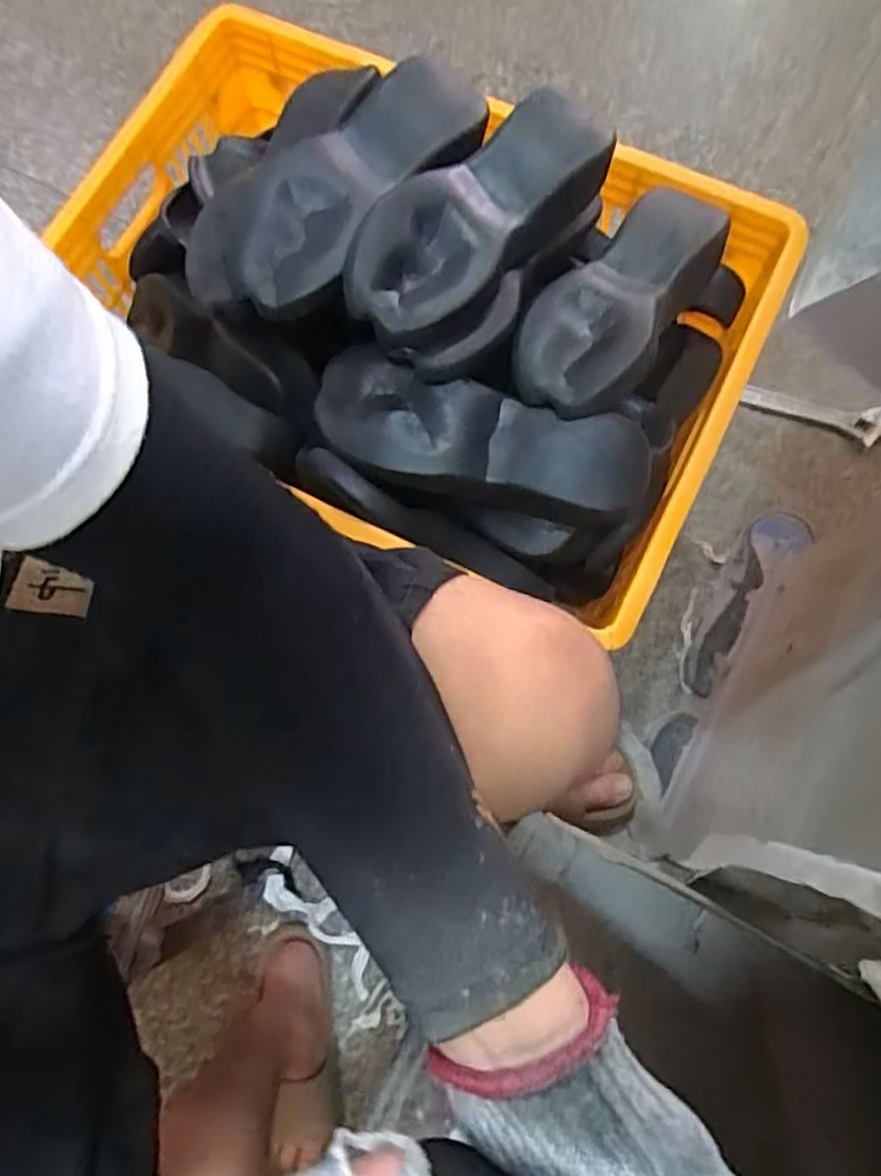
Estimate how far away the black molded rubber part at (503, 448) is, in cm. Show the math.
Opposite edges: (315, 397), (647, 488)
Physical size ≈ 29.2 cm
Size in the image = sqrt((647 - 315)^2 + (488 - 397)^2) = 344 px
Focal length ≈ 730 px
Distance = focal length * physical size / size in the image = 730 * 29.2 / 344 = 62.0 cm
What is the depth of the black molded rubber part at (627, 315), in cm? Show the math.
Opposite edges: (687, 194), (541, 407)
Physical size ≈ 22.7 cm
Size in the image = sqrt((687 - 541)^2 + (407 - 194)^2) = 258 px
Distance = focal length * physical size / size in the image = 730 * 22.7 / 258 = 64.2 cm
